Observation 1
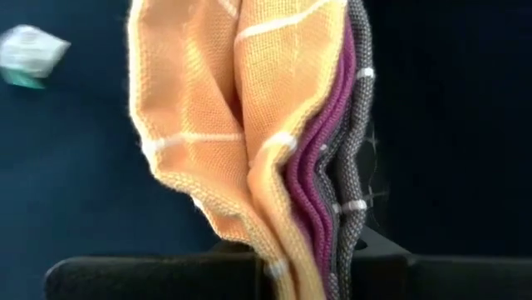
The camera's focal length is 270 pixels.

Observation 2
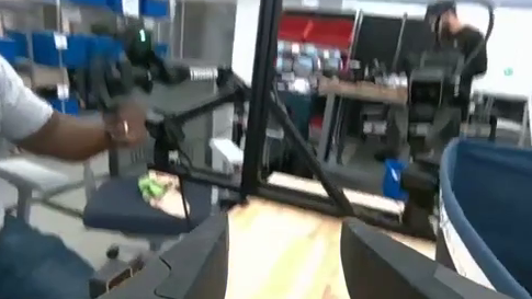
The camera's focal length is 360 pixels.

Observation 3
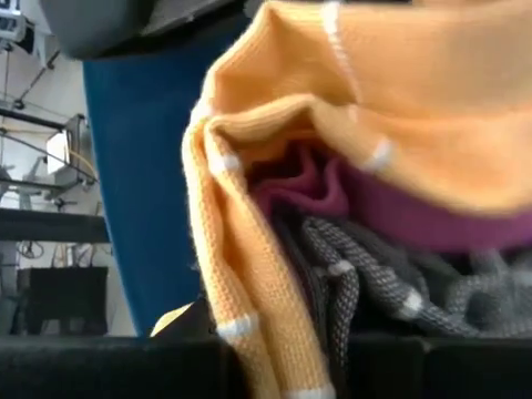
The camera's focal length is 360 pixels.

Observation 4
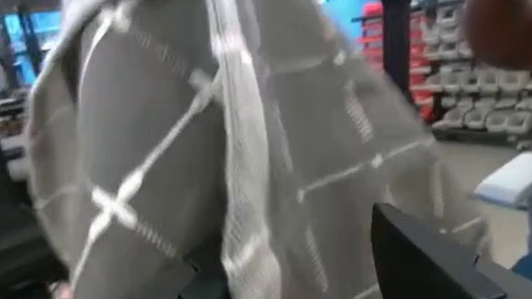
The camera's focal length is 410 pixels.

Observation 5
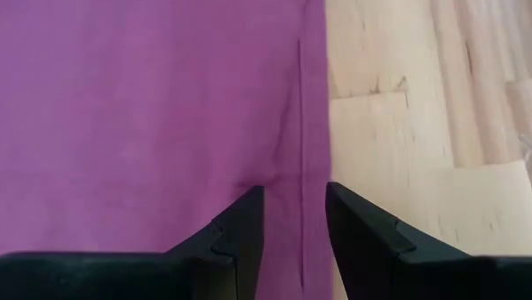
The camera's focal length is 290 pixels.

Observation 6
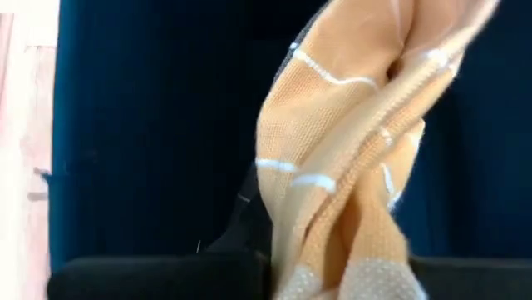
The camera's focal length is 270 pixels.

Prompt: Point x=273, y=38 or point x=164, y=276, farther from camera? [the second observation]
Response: Between point x=273, y=38 and point x=164, y=276, the greater distance from the camera belongs to point x=273, y=38.

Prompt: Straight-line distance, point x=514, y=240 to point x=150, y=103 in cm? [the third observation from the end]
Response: Point x=514, y=240 and point x=150, y=103 sit about 204.5cm from each other.

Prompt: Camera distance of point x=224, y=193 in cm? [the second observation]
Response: From where the picture was taken, point x=224, y=193 is about 66.6cm away.

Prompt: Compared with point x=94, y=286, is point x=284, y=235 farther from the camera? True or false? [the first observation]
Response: True

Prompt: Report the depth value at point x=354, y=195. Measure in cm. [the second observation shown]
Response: The distance from the camera to point x=354, y=195 is 69.4cm.

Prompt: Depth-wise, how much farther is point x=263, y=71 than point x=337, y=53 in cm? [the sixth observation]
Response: Seen from the camera, point x=263, y=71 lies further off than point x=337, y=53 by about 20.2cm.

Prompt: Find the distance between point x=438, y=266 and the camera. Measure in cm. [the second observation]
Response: Point x=438, y=266 appears at a camera distance of 7.4cm.

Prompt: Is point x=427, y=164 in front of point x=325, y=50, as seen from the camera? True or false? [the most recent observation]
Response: False

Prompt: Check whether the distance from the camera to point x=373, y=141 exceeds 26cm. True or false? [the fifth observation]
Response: False

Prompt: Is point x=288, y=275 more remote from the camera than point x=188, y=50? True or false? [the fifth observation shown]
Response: False

